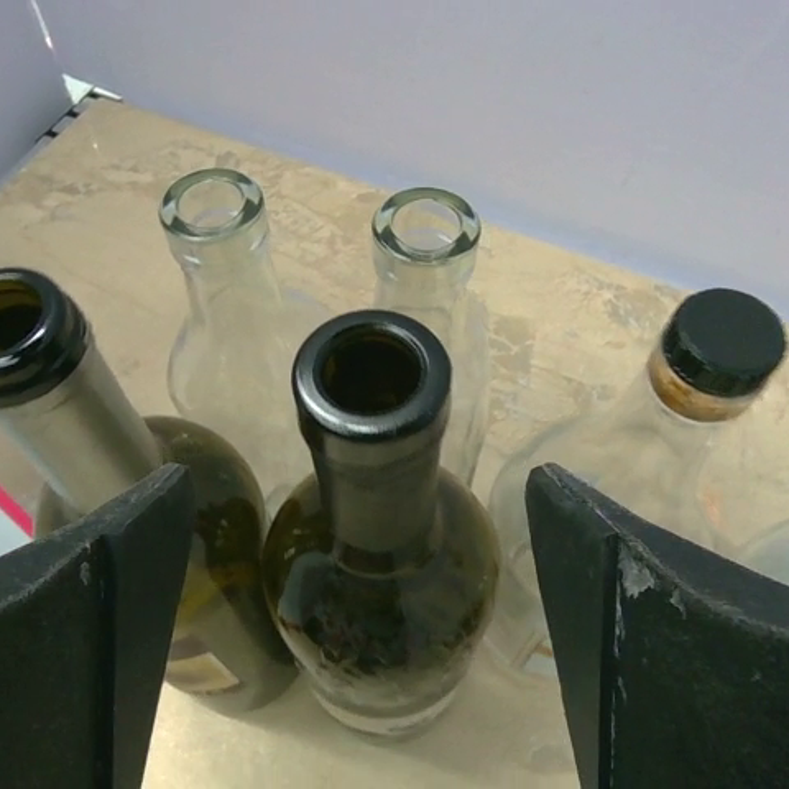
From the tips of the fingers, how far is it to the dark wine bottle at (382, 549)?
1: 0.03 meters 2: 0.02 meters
1: 0.03 meters
